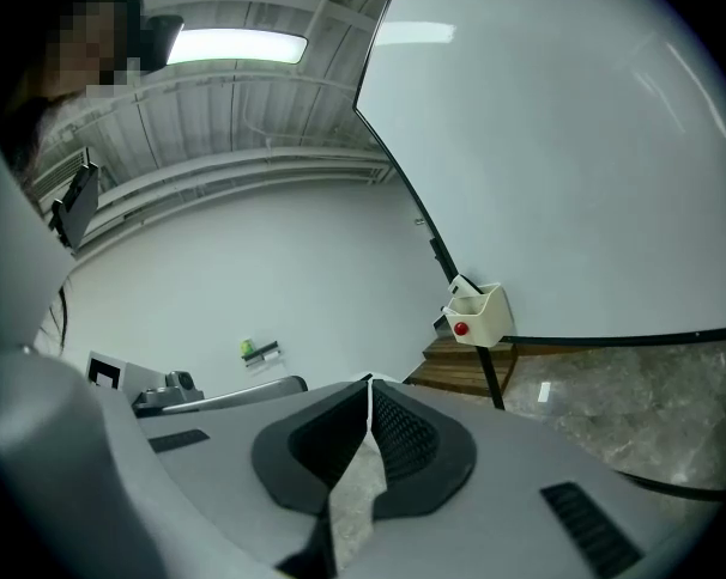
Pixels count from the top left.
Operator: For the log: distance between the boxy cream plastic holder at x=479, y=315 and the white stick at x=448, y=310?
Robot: roughly 9.7 centimetres
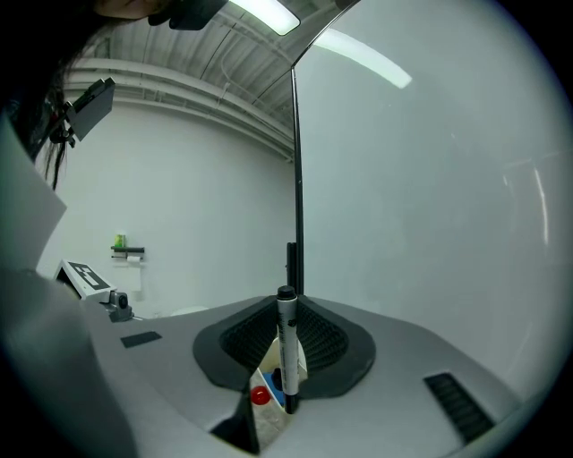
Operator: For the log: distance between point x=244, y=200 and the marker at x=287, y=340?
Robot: roughly 159.3 centimetres
